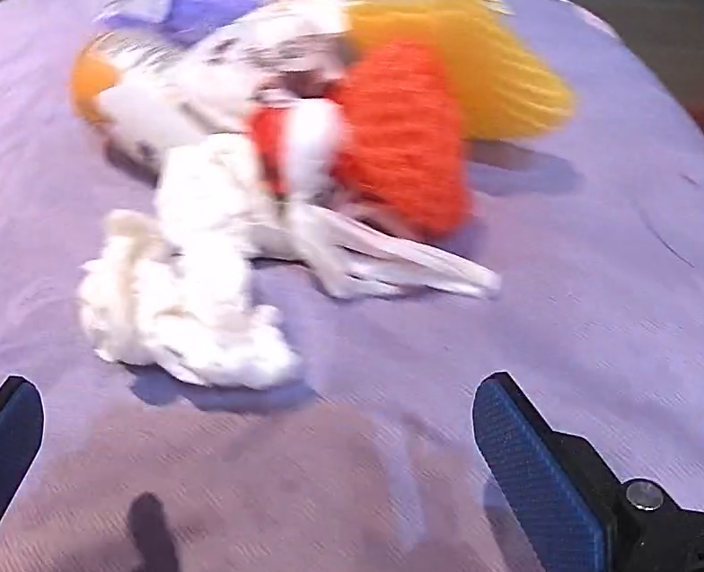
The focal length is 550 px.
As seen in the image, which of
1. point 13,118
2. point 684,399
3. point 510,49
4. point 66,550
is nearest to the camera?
point 66,550

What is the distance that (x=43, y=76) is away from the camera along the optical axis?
1.078 feet

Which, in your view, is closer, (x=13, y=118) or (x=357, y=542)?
(x=357, y=542)

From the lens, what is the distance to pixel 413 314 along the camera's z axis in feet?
0.669

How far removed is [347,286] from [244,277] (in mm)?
41

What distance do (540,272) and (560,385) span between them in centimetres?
5.1

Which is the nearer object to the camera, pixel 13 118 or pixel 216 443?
pixel 216 443

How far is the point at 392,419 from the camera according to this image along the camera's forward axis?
0.176 metres

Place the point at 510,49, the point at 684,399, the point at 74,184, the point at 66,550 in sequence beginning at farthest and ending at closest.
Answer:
the point at 74,184
the point at 510,49
the point at 684,399
the point at 66,550

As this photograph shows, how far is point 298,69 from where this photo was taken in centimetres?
20.2

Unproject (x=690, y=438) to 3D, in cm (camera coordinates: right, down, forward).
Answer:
(11.7, 5.4, 15.9)

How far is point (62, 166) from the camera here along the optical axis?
0.275m

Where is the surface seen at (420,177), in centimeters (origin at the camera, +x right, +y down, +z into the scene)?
(2.5, -3.8, 19.4)

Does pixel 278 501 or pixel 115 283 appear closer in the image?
pixel 278 501

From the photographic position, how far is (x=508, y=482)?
0.336ft

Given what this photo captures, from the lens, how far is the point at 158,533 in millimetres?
152

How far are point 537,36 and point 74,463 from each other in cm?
33.9

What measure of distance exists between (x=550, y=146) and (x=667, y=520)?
22.6cm

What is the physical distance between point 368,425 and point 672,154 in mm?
209

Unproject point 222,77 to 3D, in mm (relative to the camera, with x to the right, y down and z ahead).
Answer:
(-51, -84, 209)

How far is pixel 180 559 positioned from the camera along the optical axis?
14.6cm

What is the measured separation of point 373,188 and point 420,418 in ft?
0.271

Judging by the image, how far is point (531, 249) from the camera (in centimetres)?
22.0
